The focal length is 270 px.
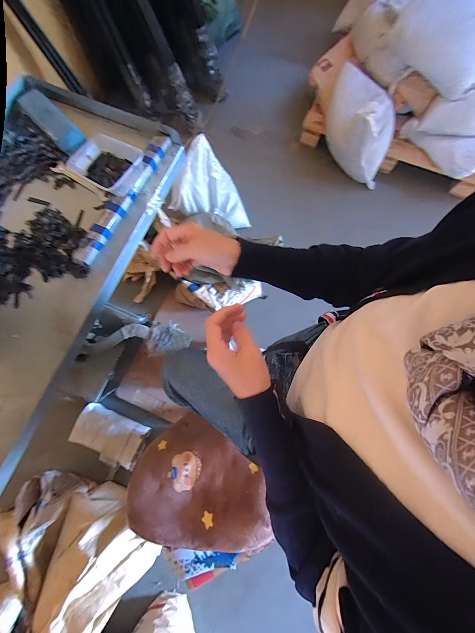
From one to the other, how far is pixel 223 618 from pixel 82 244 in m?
1.685

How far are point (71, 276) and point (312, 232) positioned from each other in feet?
6.117

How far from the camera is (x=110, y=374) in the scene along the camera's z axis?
122.4cm

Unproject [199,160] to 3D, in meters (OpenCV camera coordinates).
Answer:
(-0.153, -0.625, 1.059)

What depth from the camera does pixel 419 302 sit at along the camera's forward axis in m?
0.200

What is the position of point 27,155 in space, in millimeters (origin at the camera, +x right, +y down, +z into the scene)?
(-472, -363, 598)

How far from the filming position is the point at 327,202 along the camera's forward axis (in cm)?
182.5

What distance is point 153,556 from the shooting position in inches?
42.02

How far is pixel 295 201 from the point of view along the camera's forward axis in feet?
6.187

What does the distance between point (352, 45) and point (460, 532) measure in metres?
1.966

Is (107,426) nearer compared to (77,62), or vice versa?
(107,426)

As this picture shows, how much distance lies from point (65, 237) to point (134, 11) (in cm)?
126.0

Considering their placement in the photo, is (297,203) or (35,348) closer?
(35,348)

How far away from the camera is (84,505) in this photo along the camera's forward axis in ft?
3.562

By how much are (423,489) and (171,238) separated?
353mm

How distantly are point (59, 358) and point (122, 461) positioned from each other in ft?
2.672

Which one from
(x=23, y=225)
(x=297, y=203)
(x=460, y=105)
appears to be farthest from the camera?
(x=297, y=203)

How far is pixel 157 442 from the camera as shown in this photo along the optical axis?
83.3cm

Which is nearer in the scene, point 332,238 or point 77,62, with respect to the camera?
point 77,62

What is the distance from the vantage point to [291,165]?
1606mm

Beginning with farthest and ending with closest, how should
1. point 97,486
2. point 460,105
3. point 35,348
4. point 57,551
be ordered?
1. point 460,105
2. point 97,486
3. point 57,551
4. point 35,348

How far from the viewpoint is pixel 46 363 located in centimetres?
50.5

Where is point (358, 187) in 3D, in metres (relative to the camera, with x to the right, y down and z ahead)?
(0.729, -0.774, 1.594)
